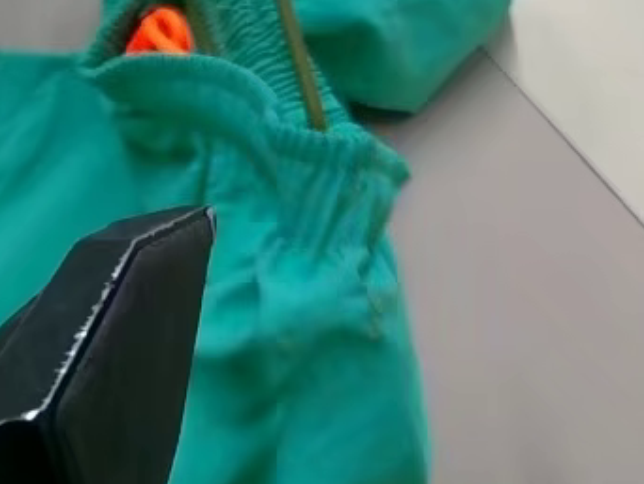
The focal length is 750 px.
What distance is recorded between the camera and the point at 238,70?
0.246 m

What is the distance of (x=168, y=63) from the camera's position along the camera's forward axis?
263mm

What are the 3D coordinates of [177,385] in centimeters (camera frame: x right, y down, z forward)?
(-1.6, 1.6, 8.9)

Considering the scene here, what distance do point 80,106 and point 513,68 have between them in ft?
0.732

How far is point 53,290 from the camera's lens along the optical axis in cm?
7.2

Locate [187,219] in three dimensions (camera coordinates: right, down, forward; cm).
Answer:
(-1.7, -0.3, 9.5)

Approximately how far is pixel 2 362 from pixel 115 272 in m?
0.013

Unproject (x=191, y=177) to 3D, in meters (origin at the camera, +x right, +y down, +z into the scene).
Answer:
(-0.048, -0.024, 0.282)

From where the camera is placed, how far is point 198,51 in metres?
0.283

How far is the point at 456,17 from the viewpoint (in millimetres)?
360

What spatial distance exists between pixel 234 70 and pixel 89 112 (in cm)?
11.9

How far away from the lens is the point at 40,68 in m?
0.350

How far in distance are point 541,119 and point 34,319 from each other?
0.345 m

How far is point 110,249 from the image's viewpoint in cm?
7.8

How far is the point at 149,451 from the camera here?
78mm

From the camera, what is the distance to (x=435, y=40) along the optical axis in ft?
1.163
